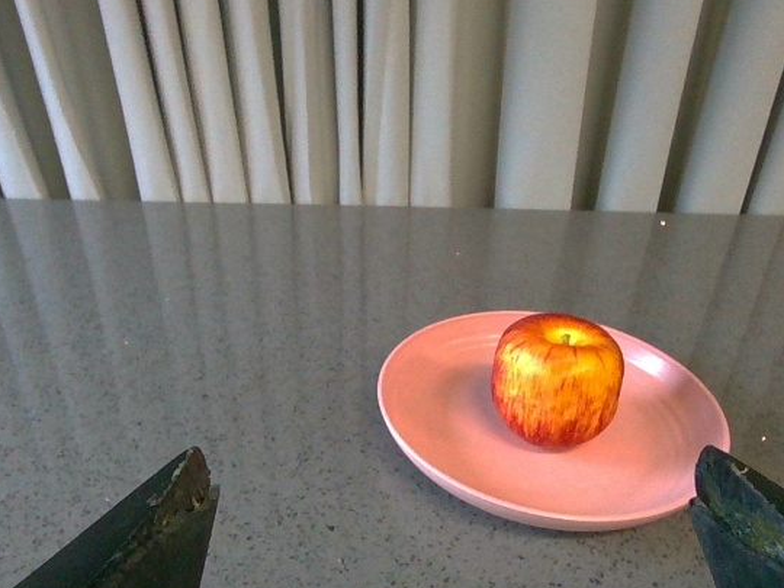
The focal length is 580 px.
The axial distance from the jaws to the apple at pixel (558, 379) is 16 centimeters.
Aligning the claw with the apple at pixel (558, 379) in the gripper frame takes 8 centimeters right and 10 centimeters down.
